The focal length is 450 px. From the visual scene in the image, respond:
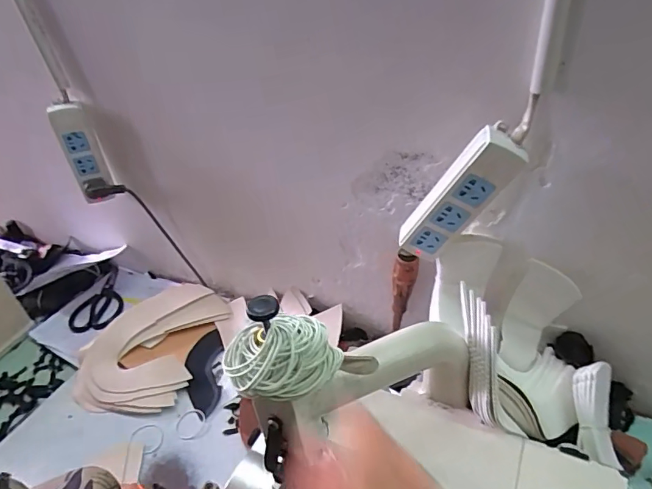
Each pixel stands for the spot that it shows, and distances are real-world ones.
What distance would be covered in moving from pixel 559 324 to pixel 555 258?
4.05 inches

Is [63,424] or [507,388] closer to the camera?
[507,388]

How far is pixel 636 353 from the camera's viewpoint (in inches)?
22.20

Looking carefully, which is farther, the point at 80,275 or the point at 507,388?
the point at 80,275

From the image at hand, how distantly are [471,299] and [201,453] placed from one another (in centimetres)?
43.8

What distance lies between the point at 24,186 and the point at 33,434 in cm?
52.9

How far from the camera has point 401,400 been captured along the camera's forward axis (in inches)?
19.75

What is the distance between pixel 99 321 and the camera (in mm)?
856

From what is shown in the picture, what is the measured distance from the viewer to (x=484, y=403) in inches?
17.96

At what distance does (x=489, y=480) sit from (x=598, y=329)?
10.51 inches

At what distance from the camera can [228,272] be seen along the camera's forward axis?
84.0cm

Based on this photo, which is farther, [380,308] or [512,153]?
[380,308]

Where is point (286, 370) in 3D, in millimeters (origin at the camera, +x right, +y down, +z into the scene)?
(-28, 88, 319)

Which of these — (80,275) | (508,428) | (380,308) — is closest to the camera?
(508,428)

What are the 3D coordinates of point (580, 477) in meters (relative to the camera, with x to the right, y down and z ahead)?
(0.233, 0.213, 0.416)

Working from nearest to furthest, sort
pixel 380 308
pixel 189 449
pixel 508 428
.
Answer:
pixel 508 428 < pixel 189 449 < pixel 380 308

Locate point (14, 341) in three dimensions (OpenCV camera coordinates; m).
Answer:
(-0.570, 0.178, 0.834)

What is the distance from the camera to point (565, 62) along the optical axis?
0.412 metres

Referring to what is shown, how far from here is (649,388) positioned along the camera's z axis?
58.8 centimetres

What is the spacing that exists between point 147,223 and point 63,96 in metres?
0.244

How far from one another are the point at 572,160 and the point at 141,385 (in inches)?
26.20

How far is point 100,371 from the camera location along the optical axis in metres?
0.734

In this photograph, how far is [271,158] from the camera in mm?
606
